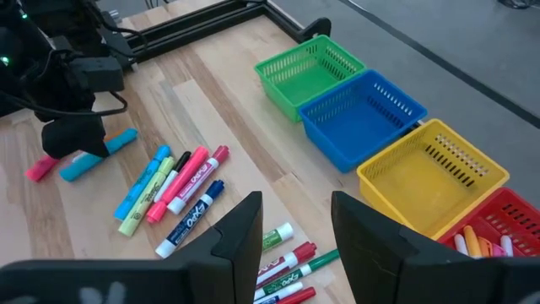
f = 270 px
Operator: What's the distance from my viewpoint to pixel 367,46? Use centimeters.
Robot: 192.3 cm
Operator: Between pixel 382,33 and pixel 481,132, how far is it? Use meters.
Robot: 0.979 m
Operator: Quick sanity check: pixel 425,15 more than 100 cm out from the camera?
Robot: yes
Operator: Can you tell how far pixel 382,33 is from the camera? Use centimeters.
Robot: 200.3 cm
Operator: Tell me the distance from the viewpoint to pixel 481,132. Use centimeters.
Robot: 149.0 cm
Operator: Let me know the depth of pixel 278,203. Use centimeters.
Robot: 37.8 cm
